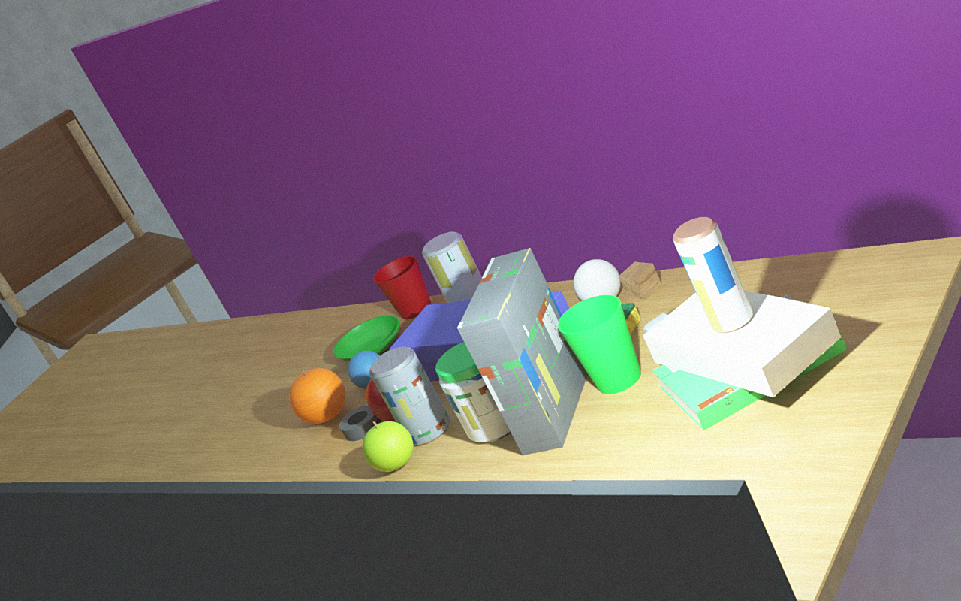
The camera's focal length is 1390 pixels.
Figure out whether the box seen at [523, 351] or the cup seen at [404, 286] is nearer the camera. the box
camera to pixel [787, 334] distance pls about 1.6 metres
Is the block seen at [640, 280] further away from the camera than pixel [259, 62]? no
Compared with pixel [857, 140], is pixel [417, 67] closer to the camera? no
